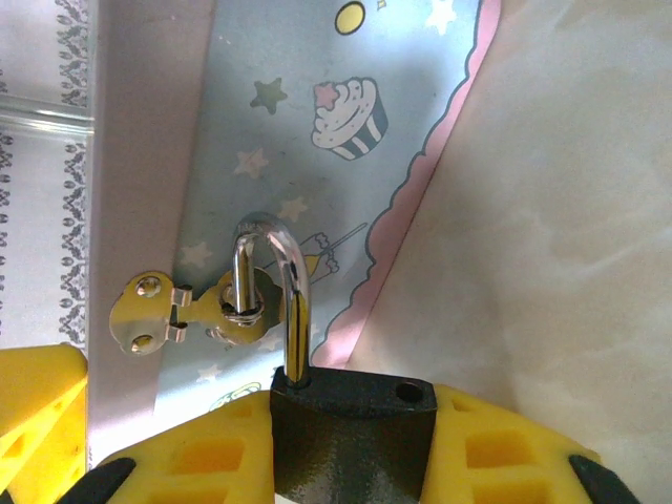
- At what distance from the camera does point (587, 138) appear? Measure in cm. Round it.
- 7 cm.
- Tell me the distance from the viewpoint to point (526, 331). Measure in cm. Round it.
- 8 cm.
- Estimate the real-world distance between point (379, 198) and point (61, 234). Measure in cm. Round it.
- 64 cm.
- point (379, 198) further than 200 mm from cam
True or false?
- False.
